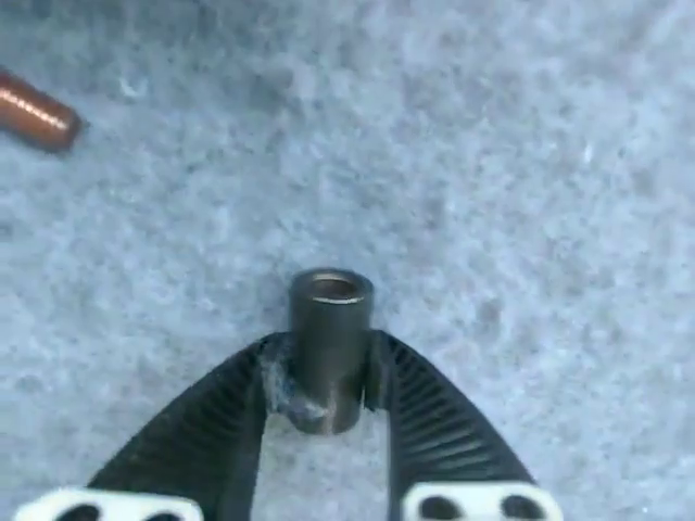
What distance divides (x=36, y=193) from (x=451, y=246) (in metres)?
0.091

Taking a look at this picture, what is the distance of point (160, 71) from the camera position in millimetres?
97

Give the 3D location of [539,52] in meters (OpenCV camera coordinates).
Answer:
(0.035, -0.040, 0.094)

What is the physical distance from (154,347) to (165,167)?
4.4 cm

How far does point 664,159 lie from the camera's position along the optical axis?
10.0 centimetres

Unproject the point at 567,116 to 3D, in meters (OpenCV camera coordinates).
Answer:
(0.042, -0.029, 0.098)

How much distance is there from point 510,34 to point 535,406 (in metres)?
0.085

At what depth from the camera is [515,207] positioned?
104 millimetres

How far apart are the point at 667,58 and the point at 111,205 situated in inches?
4.58

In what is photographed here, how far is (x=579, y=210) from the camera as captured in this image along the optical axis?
0.104 m

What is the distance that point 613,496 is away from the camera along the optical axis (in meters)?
0.131

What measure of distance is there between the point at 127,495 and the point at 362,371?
51mm

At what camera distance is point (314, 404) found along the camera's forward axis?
0.353ft

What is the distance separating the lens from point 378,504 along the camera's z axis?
0.134m

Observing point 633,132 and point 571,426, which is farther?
point 571,426

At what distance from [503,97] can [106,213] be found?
87 millimetres

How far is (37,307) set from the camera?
0.115 meters

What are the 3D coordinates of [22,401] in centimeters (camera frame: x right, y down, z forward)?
(-8.5, 3.6, 12.5)

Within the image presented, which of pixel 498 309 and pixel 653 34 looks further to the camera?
pixel 498 309

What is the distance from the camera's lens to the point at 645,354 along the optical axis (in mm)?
116
